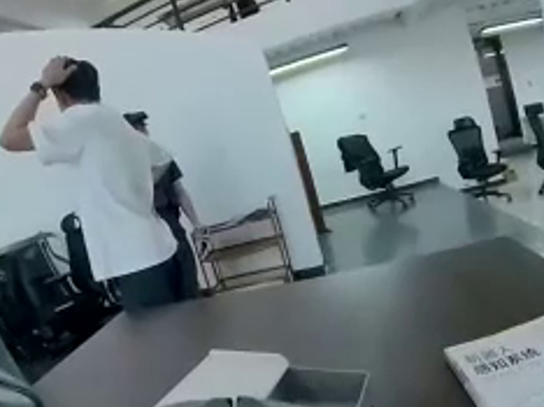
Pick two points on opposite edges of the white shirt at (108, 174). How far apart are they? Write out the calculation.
Actual span: about 64.7 cm
Opposite edges: (76, 106), (152, 265)
Span in pixels = sqrt((152 - 76)^2 + (265 - 106)^2) = 176 px
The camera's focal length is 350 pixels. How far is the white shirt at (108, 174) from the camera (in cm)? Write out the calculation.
Distance = focal length * actual span / span in pixels = 350 * 64.7 / 176 = 128.7 cm
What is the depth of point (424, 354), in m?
0.49
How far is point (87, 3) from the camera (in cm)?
488.2
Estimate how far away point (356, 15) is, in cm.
361.0
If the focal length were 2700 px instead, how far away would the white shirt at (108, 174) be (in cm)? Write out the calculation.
Distance = focal length * actual span / span in pixels = 2700 * 64.7 / 176 = 992.6 cm
